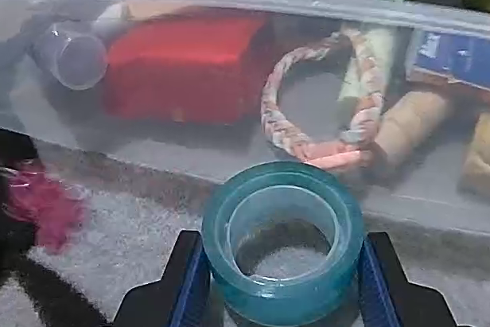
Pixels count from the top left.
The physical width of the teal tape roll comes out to 3.8 centimetres.
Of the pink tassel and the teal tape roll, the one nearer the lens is the teal tape roll.
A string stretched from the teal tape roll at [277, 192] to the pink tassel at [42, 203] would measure 9.1 centimetres.
